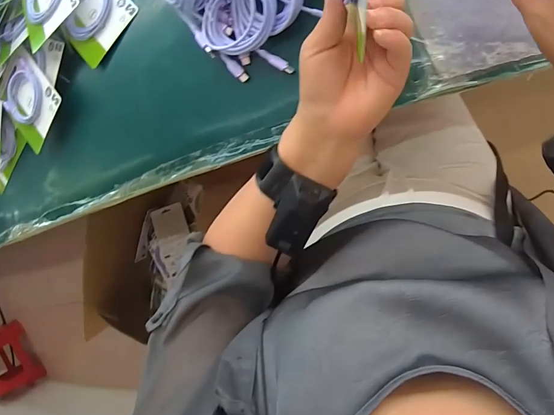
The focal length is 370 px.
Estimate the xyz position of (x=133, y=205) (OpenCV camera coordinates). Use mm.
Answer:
(-411, 2, 1000)

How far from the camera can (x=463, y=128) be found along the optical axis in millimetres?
449

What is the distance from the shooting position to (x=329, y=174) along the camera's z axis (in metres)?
0.304

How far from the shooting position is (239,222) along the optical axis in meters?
0.343

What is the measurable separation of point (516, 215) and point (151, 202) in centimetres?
93.2

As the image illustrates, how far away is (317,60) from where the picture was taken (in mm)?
261

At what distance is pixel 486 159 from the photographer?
442 millimetres

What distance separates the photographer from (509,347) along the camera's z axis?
0.179 meters

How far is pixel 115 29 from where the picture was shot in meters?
0.411

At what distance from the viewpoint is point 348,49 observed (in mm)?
257

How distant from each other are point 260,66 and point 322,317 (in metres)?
0.258

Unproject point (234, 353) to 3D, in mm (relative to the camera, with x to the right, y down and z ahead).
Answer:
(-33, 103, 248)

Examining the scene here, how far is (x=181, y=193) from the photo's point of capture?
1.088 meters

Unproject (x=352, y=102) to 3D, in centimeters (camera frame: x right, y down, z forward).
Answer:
(5.5, -7.8, 26.4)
